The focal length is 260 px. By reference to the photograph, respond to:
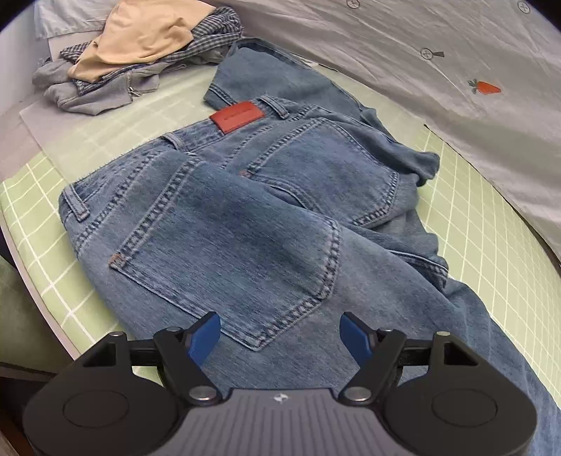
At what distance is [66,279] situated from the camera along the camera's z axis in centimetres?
17.2

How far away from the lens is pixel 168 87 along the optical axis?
0.324 m

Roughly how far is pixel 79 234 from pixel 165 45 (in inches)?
14.47

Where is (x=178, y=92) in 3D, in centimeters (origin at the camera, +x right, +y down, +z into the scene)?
(-15.7, -24.4, 32.0)

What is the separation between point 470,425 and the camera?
0.128 feet

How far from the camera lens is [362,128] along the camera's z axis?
0.272 metres

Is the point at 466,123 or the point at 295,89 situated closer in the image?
the point at 295,89

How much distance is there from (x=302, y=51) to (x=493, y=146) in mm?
468

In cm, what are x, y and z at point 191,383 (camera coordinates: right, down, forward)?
(-2.5, 3.5, 6.3)

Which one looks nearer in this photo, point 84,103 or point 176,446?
point 176,446

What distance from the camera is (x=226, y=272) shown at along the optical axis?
17.3 cm

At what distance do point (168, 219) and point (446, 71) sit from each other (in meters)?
0.556

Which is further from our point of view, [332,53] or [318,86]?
[332,53]

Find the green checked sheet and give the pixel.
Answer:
(42, 224)

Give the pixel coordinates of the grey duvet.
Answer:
[438, 46]

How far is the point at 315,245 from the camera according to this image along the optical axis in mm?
173

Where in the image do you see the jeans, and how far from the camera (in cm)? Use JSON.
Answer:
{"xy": [245, 224], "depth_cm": 17.4}

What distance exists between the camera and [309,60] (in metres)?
0.469

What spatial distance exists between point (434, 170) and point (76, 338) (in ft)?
1.284

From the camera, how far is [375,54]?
1.331 feet
